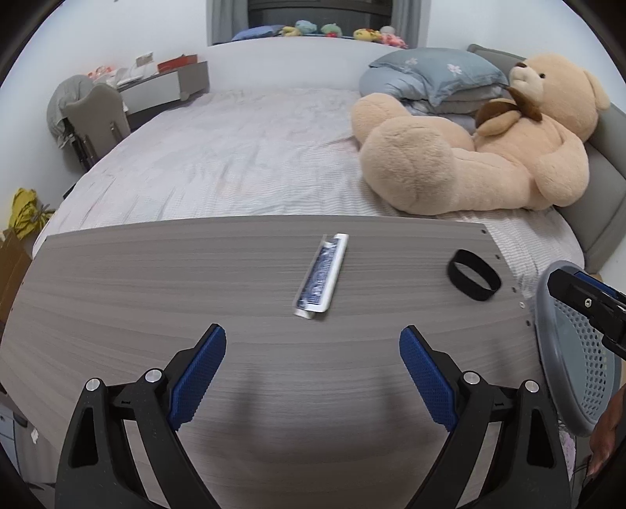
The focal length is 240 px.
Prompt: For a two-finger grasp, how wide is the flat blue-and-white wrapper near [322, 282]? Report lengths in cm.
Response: 2.7 cm

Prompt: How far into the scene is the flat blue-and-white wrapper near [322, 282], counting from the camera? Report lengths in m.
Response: 0.196 m

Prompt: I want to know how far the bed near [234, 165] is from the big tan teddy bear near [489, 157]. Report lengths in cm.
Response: 64.4 cm

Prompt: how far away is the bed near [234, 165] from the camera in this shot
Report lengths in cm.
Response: 54.2 cm

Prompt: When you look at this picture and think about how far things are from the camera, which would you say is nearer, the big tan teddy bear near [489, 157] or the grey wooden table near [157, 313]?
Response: the grey wooden table

